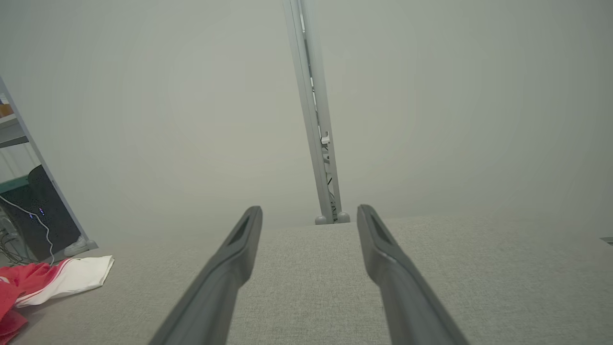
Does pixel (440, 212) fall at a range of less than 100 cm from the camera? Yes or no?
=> yes
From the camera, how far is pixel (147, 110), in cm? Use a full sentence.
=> Pixel (147, 110) appears at a camera distance of 70.7 cm.
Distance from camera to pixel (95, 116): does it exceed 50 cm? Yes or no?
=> yes
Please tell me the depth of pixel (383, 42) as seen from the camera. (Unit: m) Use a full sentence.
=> Pixel (383, 42) sits 0.573 m from the camera.
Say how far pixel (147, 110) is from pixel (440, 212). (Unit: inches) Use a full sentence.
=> In the real scene, pixel (147, 110) and pixel (440, 212) are separated by 36.5 in, point to point.
